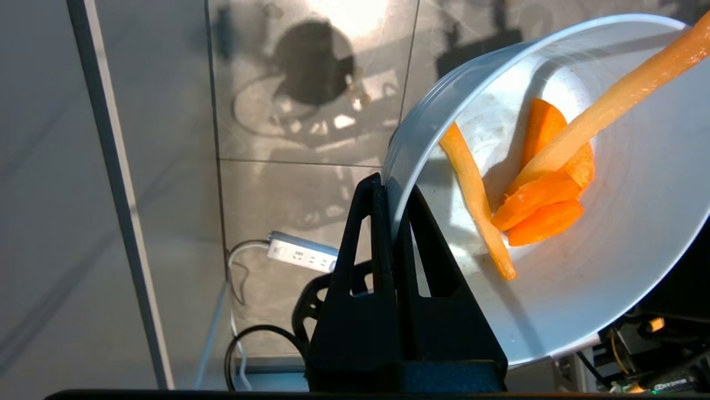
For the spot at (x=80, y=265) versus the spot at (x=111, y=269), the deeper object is the spot at (x=111, y=269).
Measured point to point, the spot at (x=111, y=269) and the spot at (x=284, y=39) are 480 millimeters apart.
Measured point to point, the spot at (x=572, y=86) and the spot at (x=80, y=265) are 325 millimeters apart.
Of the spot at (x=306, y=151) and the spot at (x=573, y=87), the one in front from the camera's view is the spot at (x=573, y=87).
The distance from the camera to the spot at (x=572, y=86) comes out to 183 millimeters.
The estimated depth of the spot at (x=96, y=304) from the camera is 272 millimeters.
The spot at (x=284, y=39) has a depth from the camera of 626 millimeters.
